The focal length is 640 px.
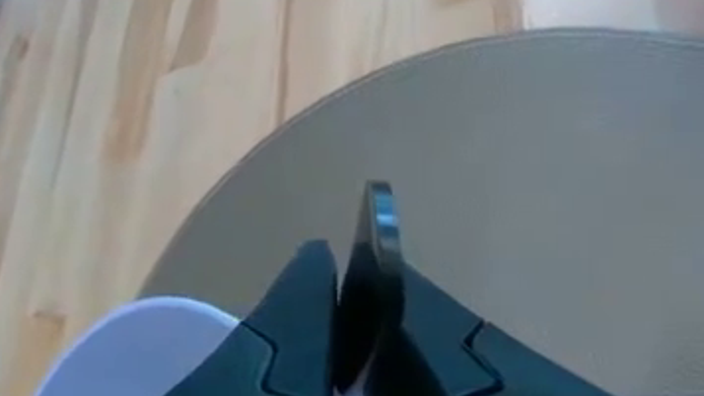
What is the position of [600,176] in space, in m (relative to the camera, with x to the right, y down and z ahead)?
(0.080, -0.007, 0.217)

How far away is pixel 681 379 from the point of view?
0.617 ft

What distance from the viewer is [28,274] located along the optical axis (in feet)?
1.280

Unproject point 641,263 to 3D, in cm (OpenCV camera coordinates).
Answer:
(8.6, 1.9, 20.2)

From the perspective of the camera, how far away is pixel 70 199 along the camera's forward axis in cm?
39.1

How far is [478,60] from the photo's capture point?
25.7 cm

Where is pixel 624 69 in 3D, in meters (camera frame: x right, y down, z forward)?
(0.091, -0.043, 0.223)

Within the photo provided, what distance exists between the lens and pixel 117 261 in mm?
345

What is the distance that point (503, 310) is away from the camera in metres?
0.221

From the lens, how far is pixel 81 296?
353mm

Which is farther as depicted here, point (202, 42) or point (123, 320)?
point (202, 42)

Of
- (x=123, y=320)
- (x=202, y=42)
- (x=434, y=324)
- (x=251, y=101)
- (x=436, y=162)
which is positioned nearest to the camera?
(x=434, y=324)

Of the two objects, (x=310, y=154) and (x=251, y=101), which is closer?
(x=310, y=154)

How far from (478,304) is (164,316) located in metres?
0.106

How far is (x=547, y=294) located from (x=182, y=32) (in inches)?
10.50

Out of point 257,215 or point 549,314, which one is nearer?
point 549,314

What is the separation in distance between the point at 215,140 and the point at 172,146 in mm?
35

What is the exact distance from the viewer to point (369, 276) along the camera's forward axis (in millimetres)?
88

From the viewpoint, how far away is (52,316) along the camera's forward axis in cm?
36.3

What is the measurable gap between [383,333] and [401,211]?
170mm

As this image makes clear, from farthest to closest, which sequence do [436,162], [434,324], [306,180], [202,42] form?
[202,42]
[306,180]
[436,162]
[434,324]

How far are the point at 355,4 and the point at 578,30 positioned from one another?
108 millimetres
